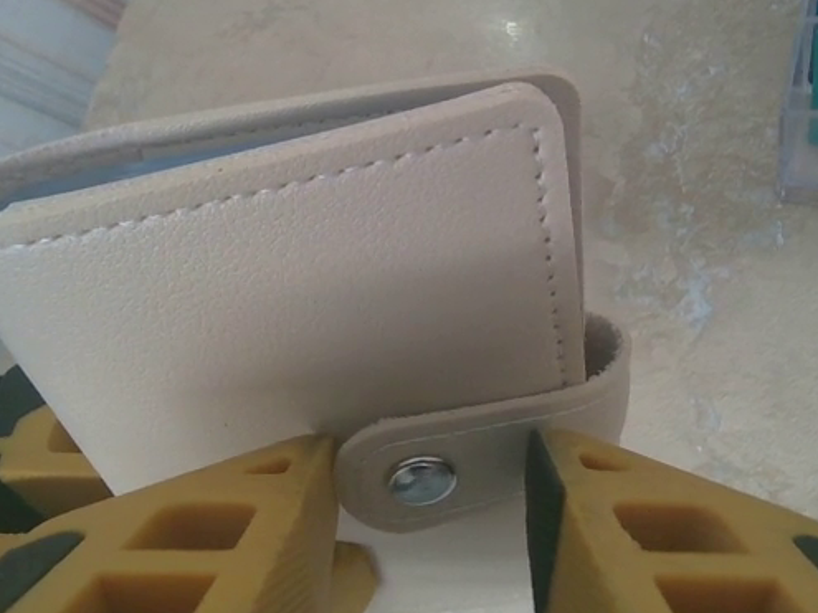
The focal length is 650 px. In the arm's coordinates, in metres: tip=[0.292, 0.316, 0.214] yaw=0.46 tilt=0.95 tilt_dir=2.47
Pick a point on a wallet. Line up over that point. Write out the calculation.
Wallet: pixel (290, 283)
Spot straight below the gripper: (437, 462)
Error right in the picture ~ 0.001 m
Error up in the picture ~ 0.018 m
Picture right, in the arm's axes = (cos(yaw), sin(yaw)) = (cos(0.46), sin(0.46)) = (0.896, 0.444)
Picture up, in the arm's axes = (-sin(yaw), cos(yaw)) = (-0.444, 0.896)
Move = error right * picture right + error up * picture up = 0.001 * (0.896, 0.444) + 0.018 * (-0.444, 0.896) = (-0.007, 0.017) m
Target = tip + move = (0.292, 0.316) + (-0.007, 0.017) = (0.285, 0.333) m
Length of the move = sqrt((-0.007)**2 + 0.017**2) = 0.018 m
Lined up already (within 0.02 m)? 0.018 < 0.02, so yes
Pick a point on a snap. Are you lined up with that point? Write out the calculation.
Snap: pixel (423, 481)
Spot straight below the gripper: (437, 462)
Error right in the picture ~ 0.000 m
Error up in the picture ~ -0.002 m
Picture right, in the arm's axes = (cos(yaw), sin(yaw)) = (cos(0.46), sin(0.46)) = (0.896, 0.444)
Picture up, in the arm's axes = (-sin(yaw), cos(yaw)) = (-0.444, 0.896)
Move = error right * picture right + error up * picture up = 0.000 * (0.896, 0.444) + (-0.002) * (-0.444, 0.896) = (0.001, -0.002) m
Target = tip + move = (0.292, 0.316) + (0.001, -0.002) = (0.293, 0.314) m
Length of the move = sqrt(0.001**2 + (-0.002)**2) = 0.002 m
Lined up (within 0.02 m)? 0.002 < 0.02, so yes
